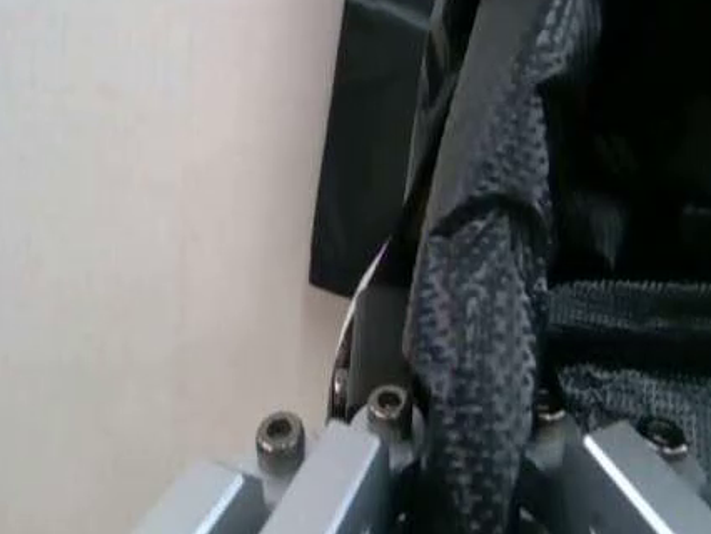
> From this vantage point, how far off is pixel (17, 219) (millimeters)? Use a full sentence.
The depth of pixel (17, 219) is 359 millimeters.
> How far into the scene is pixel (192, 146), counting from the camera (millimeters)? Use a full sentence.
Pixel (192, 146) lies at roughly 361 millimeters from the camera.
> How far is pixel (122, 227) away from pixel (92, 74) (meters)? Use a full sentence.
A string stretched from pixel (122, 227) to pixel (92, 74) would measure 0.076 meters.
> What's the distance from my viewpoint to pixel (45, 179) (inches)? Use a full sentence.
Seen from the camera, pixel (45, 179) lies at a depth of 13.9 inches.
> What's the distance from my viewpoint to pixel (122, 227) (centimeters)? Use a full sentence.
The distance from the camera to pixel (122, 227) is 37.2 centimeters.
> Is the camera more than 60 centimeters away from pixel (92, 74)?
no
